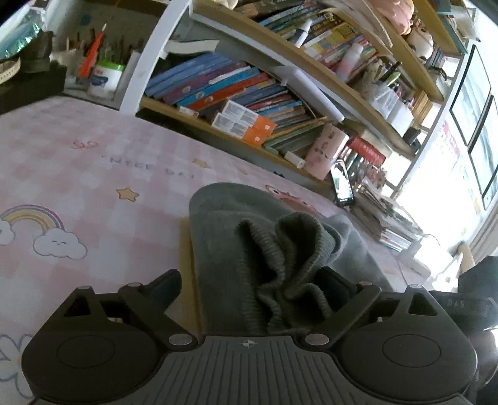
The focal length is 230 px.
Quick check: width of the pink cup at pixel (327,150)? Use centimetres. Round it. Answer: 8 cm
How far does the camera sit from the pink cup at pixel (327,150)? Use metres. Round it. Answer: 0.62 m
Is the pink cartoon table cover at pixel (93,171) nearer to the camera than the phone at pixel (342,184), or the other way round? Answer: the pink cartoon table cover
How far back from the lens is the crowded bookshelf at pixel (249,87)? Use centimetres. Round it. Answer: 56 cm
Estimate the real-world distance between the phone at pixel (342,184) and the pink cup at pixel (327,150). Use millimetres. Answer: 146 mm
